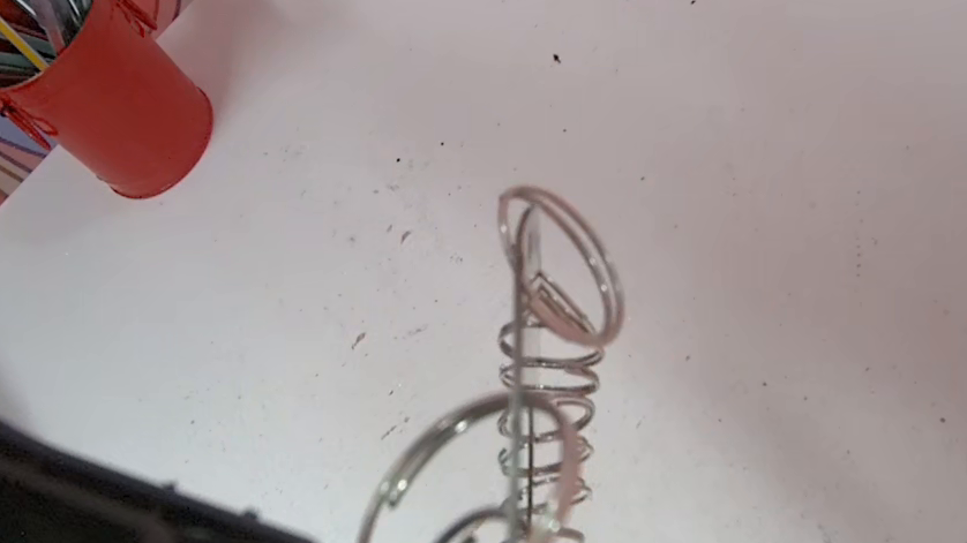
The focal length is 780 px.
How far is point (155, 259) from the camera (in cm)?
51.7
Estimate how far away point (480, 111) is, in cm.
47.9
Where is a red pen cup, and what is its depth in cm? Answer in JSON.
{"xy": [111, 102], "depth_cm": 47.5}
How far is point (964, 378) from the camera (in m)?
0.336
